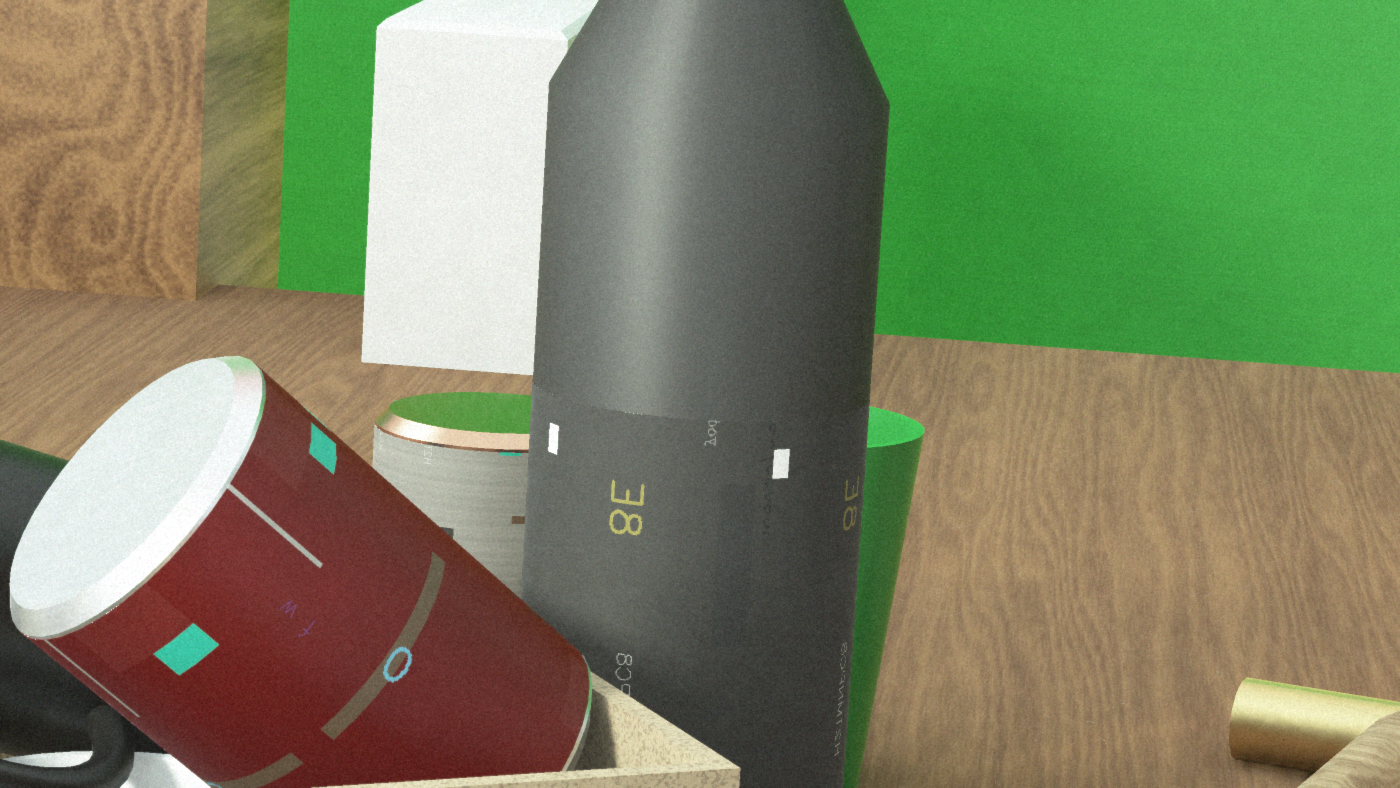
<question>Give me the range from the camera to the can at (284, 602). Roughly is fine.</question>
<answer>Depth: 826 millimeters.</answer>
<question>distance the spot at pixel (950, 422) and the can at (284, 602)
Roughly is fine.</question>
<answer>1067 millimeters</answer>
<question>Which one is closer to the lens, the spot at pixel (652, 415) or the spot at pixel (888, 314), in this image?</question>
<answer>The spot at pixel (652, 415), it seems.</answer>
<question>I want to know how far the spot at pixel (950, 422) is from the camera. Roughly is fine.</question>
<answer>It's roughly 1874 millimeters from the lens.</answer>
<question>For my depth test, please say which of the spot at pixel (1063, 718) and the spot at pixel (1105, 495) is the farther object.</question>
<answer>The spot at pixel (1105, 495), it's more distant.</answer>
